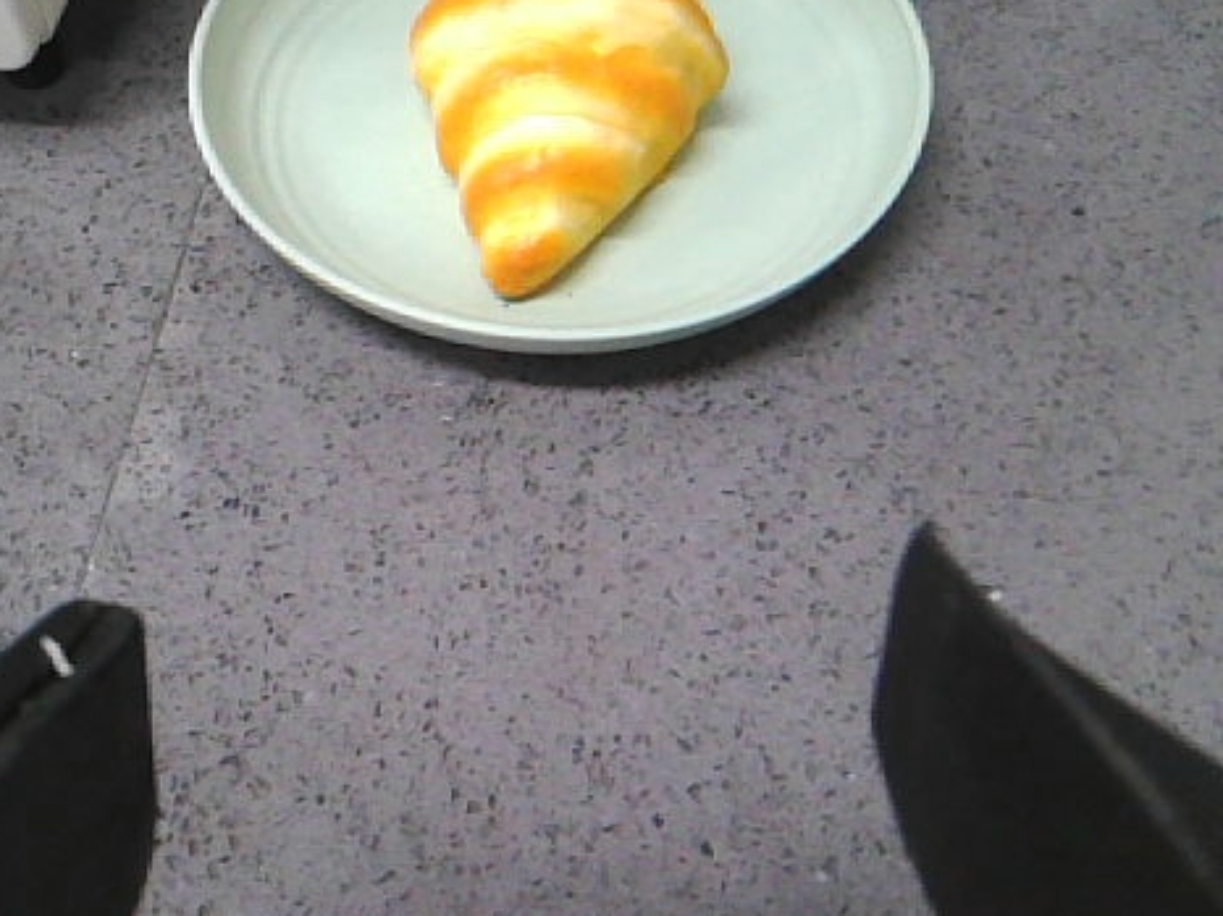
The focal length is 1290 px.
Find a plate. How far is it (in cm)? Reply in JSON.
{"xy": [310, 114], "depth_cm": 36.6}
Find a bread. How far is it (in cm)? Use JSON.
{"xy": [568, 48], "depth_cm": 32.2}
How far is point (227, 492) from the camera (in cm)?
30.1
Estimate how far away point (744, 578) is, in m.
0.285
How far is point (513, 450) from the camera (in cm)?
30.6
